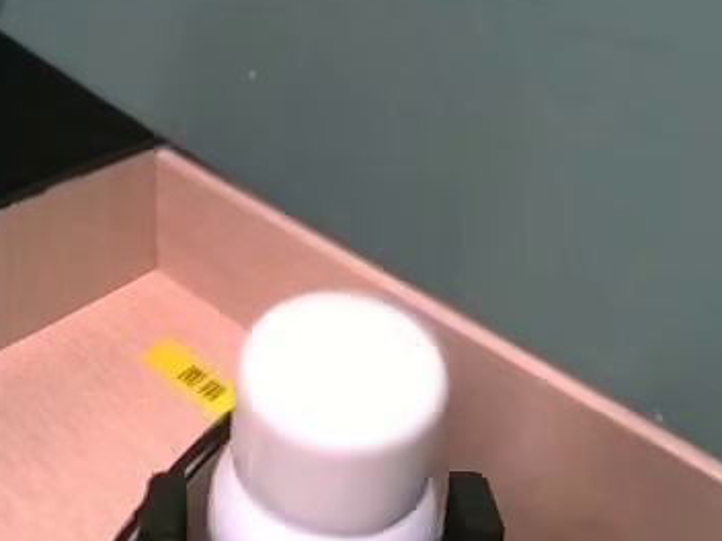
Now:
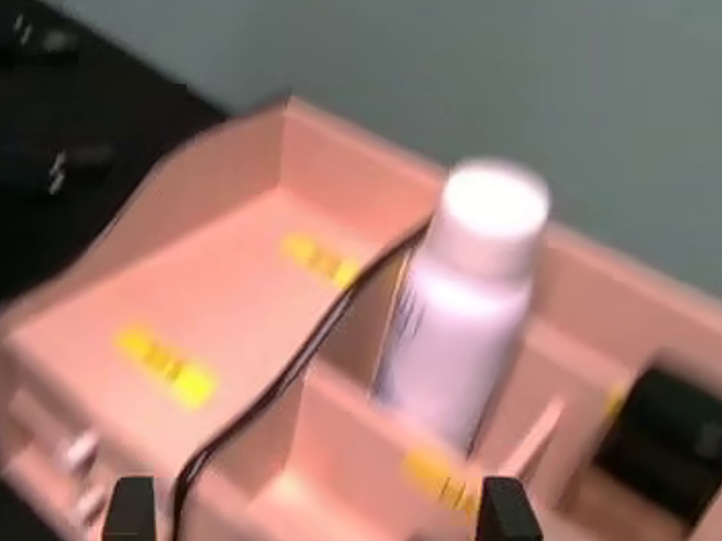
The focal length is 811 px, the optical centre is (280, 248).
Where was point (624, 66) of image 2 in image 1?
[644, 86]
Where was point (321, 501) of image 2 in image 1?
out of view
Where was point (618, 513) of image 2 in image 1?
out of view
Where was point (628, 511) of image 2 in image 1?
out of view
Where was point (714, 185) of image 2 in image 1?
out of view
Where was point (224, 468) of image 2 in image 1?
out of view
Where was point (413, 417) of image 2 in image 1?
out of view
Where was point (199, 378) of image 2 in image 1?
out of view
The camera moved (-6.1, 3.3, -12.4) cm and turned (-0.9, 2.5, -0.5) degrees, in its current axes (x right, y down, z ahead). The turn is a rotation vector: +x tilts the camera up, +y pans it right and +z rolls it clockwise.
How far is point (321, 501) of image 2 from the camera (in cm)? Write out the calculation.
Match in image 1: out of view, so can't triangulate
Depth ≈ 32.6 cm
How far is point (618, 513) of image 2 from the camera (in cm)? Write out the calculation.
Match in image 1: out of view, so can't triangulate
Depth ≈ 27.3 cm
